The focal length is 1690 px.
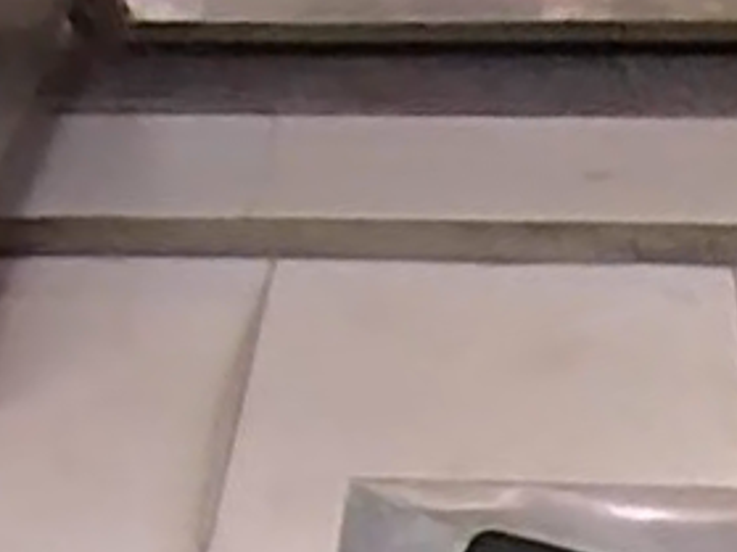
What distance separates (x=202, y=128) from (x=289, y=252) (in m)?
0.382

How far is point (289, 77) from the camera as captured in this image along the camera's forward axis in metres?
2.407

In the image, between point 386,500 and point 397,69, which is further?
point 397,69

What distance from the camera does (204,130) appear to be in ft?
7.866

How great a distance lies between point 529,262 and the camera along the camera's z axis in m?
2.129

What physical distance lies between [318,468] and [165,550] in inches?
7.30

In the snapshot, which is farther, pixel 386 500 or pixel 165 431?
pixel 165 431

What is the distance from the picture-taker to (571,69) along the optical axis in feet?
8.045

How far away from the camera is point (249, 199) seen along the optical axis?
228.4 centimetres

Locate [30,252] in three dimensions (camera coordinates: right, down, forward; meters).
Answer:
(-0.442, -0.031, 2.243)

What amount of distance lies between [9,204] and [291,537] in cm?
69.2

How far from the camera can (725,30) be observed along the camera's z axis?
241.3cm

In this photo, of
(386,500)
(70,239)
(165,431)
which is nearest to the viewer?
(386,500)

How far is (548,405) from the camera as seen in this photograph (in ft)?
6.253

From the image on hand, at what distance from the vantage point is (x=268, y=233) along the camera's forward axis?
210.8 centimetres

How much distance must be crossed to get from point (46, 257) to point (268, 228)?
0.330 metres

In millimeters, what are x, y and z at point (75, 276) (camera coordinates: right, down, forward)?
(-382, 0, 2235)

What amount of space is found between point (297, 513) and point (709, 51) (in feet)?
3.391

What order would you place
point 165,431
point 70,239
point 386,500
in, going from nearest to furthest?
point 386,500
point 165,431
point 70,239

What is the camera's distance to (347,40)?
249.9cm

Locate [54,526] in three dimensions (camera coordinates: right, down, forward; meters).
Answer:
(-0.337, 0.269, 1.826)

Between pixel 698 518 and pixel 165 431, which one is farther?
pixel 165 431

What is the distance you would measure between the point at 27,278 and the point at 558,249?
2.297 ft
